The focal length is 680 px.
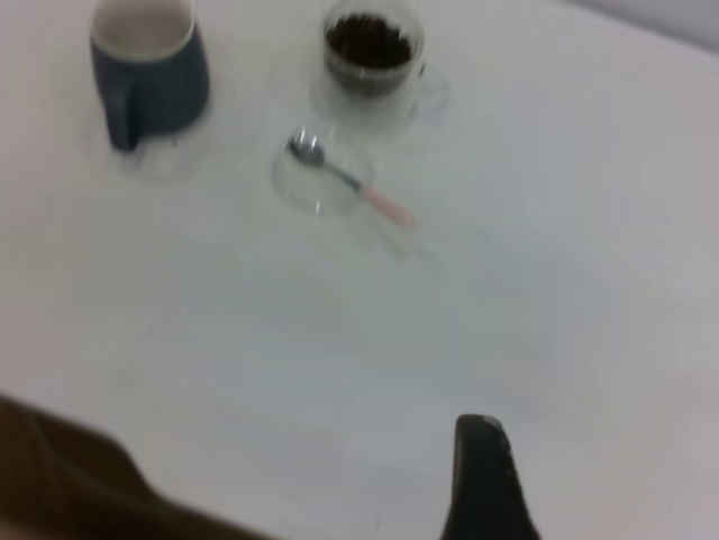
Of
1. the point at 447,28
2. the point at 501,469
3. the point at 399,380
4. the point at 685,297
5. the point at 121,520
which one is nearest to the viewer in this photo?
the point at 501,469

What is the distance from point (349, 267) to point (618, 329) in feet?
0.721

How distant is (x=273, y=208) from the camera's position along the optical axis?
22.15 inches

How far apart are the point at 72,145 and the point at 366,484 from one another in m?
0.358

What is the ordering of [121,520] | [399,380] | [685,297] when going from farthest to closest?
1. [685,297]
2. [399,380]
3. [121,520]

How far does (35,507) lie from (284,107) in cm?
37.1

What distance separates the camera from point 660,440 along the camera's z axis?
1.673ft

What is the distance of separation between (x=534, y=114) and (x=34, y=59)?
0.449m

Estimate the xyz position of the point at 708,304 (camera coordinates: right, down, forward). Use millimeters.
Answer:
(292, 23, 568)

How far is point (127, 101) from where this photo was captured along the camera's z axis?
1.697 feet

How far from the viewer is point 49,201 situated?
54.0 cm

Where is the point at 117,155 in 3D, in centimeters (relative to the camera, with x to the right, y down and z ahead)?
(-19.4, -9.9, 56.5)

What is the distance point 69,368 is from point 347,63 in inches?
12.72

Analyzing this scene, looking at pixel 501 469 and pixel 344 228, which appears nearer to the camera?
pixel 501 469

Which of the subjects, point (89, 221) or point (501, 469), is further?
point (89, 221)

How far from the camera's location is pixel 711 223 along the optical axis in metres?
0.606

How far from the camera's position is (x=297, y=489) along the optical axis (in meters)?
0.466

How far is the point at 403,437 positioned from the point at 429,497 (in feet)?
0.145

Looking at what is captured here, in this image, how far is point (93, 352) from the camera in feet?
1.615

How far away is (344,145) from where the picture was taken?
1.965 ft

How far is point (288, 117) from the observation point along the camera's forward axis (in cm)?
60.4

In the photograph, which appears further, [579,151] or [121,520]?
[579,151]

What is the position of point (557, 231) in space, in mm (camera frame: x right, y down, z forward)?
(174, -39, 585)
